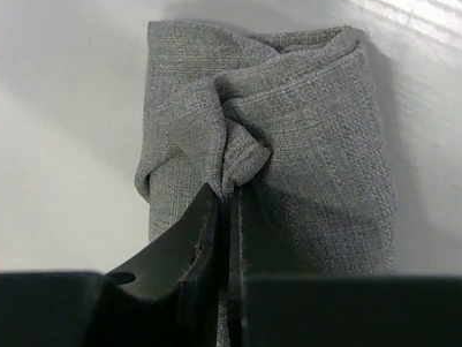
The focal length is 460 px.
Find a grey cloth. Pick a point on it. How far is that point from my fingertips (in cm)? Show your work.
Where the fingertips would meet: at (229, 191), depth: about 14.9 cm
Grey cloth: at (274, 111), depth: about 13.2 cm
Forward = object depth - fingertip depth = 13.2 - 14.9 = -1.7 cm
Right of the fingertips: about 1.4 cm
Down from the fingertips: about -2.5 cm
Total distance = sqrt(forward^2 + right^2 + down^2) = sqrt((-1.7)^2 + 1.4^2 + (-2.5)^2) = 3.3 cm
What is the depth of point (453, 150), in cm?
12.7
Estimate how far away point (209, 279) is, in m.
0.080
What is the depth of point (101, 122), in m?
0.202
